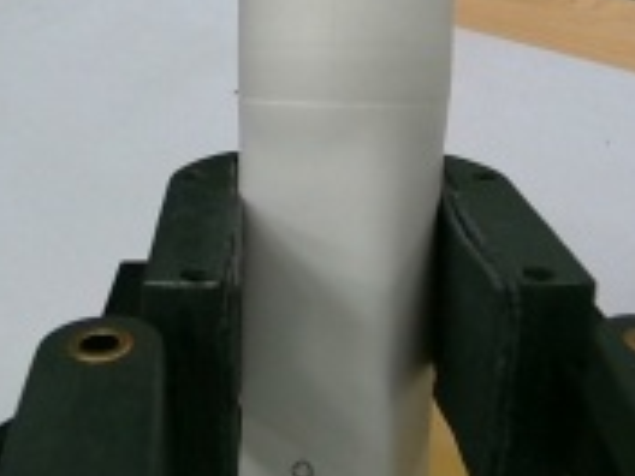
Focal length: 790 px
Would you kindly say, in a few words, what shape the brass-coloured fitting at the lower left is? A round ring
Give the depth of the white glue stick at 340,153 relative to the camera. The camera is 8.4 centimeters from the white glue stick at 340,153.
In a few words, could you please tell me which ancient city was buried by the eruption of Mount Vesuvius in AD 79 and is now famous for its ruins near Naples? Pompeii
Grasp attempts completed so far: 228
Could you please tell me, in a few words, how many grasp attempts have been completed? 228 grasp attempts
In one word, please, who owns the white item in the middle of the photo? Unknown
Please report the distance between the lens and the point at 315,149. About 8.4 centimeters.
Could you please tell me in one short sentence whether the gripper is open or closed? The gripper is closed on a white object.
